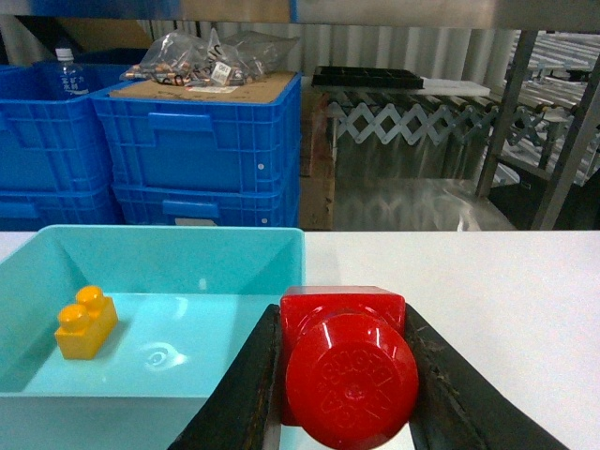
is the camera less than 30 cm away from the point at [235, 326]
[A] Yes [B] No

[B] No

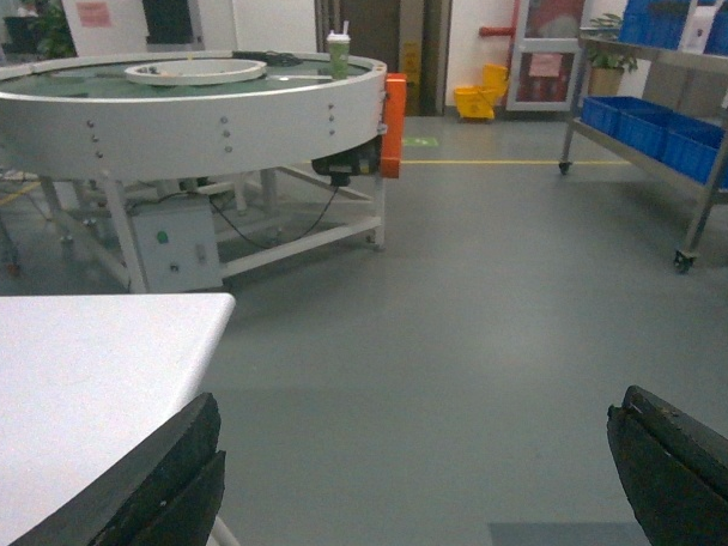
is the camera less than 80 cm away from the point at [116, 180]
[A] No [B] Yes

[A] No

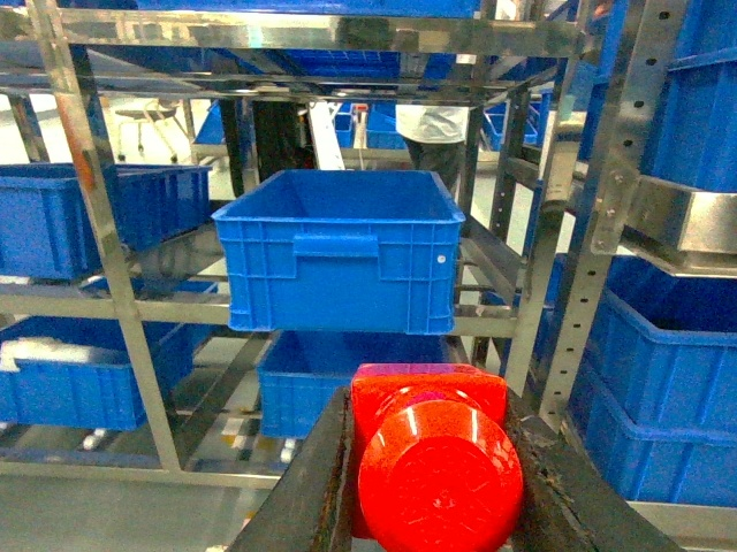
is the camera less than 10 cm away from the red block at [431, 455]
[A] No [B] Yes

[B] Yes

